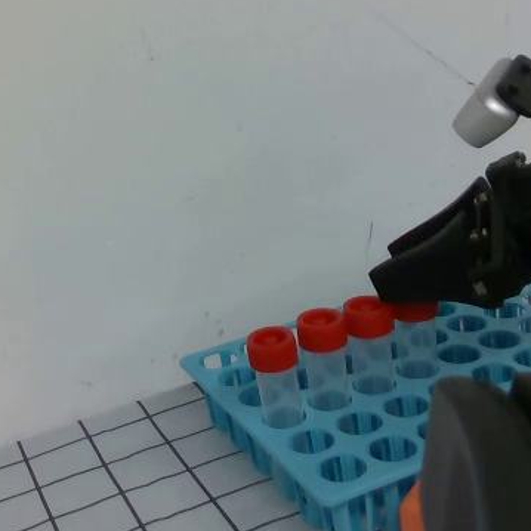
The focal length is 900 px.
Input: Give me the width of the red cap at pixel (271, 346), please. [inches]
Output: 1.1 inches.
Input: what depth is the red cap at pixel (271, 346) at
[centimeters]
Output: 49.9 centimeters.
